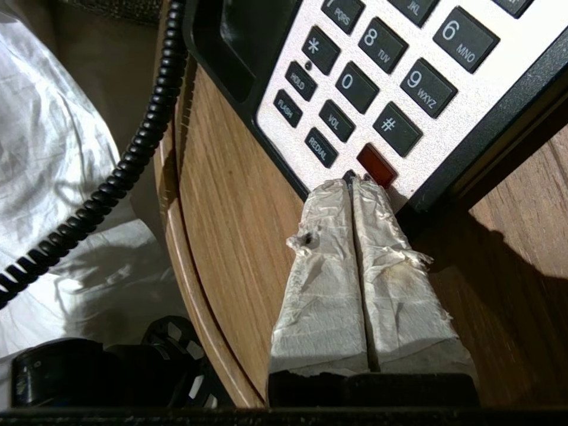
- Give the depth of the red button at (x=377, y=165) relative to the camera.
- About 12.2 cm
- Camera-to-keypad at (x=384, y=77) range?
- About 11.2 cm
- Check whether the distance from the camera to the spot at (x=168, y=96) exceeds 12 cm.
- Yes
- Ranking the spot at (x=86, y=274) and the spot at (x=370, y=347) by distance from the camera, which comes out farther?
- The spot at (x=86, y=274)
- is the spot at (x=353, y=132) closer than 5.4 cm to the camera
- No
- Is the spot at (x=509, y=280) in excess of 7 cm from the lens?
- Yes
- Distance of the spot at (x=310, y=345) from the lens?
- About 7.4 cm
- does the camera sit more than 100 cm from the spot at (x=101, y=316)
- No
